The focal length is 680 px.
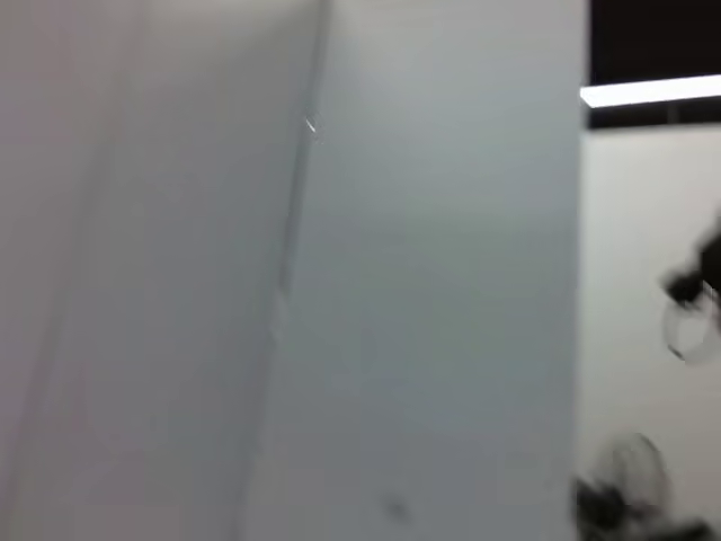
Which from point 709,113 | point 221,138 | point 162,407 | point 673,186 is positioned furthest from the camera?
point 709,113

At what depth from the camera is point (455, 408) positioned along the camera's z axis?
0.801 m

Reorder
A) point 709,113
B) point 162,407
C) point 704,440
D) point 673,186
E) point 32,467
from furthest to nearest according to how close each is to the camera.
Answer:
point 709,113, point 673,186, point 704,440, point 162,407, point 32,467

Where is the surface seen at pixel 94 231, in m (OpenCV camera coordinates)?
(-0.226, -0.037, 0.605)

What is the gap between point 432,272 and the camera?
87.0 cm

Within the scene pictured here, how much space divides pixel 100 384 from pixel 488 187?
0.517 m

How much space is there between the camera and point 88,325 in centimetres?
59.6

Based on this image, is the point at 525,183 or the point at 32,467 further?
the point at 525,183

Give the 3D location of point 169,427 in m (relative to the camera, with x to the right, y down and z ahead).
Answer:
(-0.187, 0.158, 0.705)

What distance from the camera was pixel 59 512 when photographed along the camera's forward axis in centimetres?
56.7

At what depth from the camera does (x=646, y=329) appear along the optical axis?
2.017 m

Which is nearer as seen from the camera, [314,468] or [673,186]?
[314,468]

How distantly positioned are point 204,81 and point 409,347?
0.393 meters

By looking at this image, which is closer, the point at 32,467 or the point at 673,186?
the point at 32,467

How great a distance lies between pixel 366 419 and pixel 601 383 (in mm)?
1377

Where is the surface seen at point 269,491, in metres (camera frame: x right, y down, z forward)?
(-0.100, 0.263, 0.829)

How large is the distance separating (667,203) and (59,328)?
1.974m

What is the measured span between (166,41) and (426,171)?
36.6 centimetres

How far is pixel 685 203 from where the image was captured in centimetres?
209.5

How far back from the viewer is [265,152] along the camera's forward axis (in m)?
0.895

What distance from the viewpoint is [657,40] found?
113.07 inches

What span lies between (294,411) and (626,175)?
1.683m

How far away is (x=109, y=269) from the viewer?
0.622 metres
